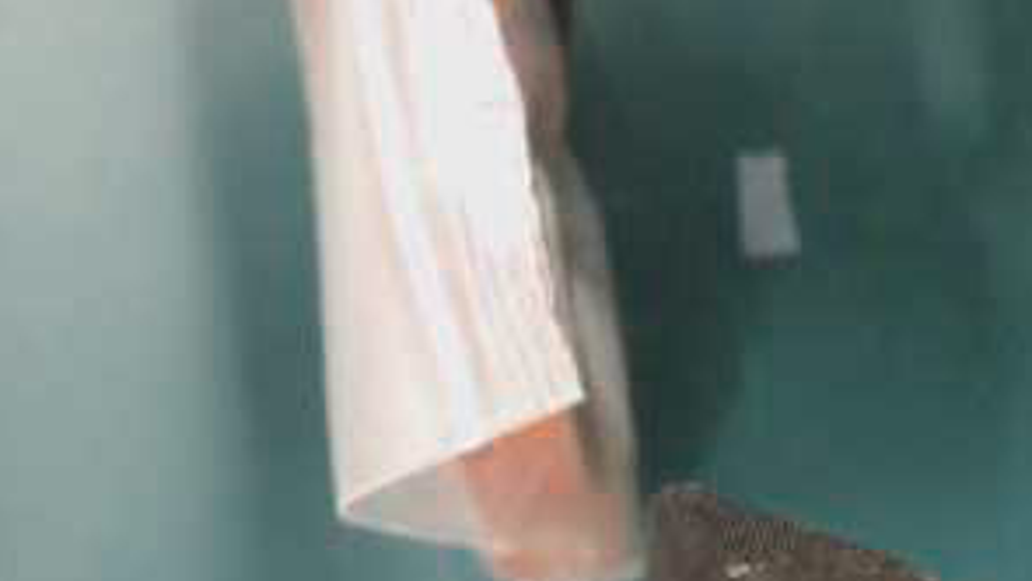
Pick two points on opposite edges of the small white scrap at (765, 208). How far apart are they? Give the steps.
Physical size: about 2.0 cm
Endpoints: (761, 150), (769, 262)
Size in the image = sqrt((769 - 761)^2 + (262 - 150)^2) = 112 px
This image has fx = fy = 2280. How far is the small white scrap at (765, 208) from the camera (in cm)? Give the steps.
Depth = focal length * physical size / size in the image = 2280 * 2.0 / 112 = 40.7 cm
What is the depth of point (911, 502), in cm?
37.6
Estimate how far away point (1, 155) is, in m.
0.418
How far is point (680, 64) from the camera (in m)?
0.400
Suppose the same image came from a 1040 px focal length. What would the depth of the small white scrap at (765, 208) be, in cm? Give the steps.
Depth = focal length * physical size / size in the image = 1040 * 2.0 / 112 = 18.6 cm
